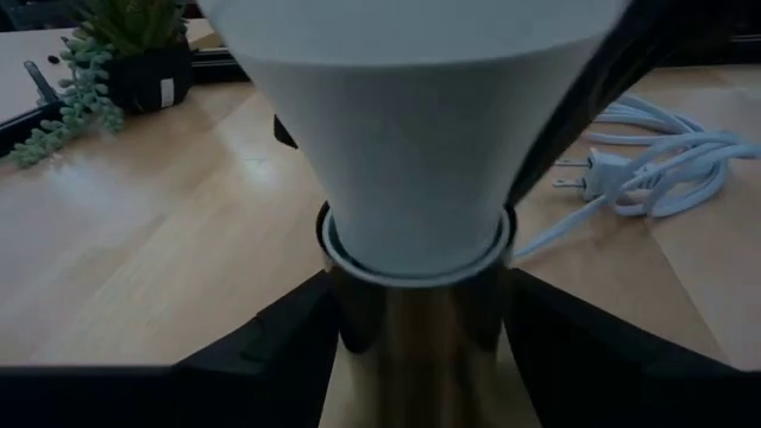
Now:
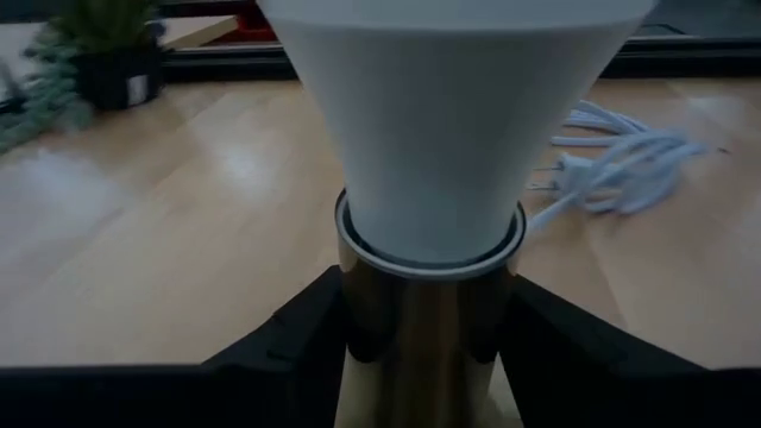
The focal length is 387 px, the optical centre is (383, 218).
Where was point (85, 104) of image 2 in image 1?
[116, 108]
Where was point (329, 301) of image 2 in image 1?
on the gripper
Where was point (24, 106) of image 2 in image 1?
[59, 112]
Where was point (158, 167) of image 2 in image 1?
[193, 171]
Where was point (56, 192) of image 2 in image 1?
[95, 198]
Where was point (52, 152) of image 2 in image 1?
[88, 158]
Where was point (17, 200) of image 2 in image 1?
[58, 207]
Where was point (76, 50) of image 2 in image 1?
[108, 55]
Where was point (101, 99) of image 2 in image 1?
[132, 103]
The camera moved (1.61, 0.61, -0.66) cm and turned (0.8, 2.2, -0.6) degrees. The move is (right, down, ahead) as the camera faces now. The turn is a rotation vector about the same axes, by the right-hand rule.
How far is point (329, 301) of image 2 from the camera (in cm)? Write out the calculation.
Same point in image 1: it moves with the camera, so can't triangulate
Estimated depth ≈ 8.2 cm
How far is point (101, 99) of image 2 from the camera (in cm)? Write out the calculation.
Same point in image 1: (132, 103)
Lens distortion: small
Corrected for the turn = (132, 103) rotated by (-0.8, -2.2, 0.6) degrees = (113, 103)
Shift in x = 113 - 101 = 12 px
Pixels from centre = 113 - 383 = -270 px
Depth = (focal length · move right - pixels from centre · move ahead) / shift = (387 · 1.61 - (-270) · (-0.66)) / 12 = (623.07 - 178.2) / 12 = 444.87 / 12 = 37.1 cm
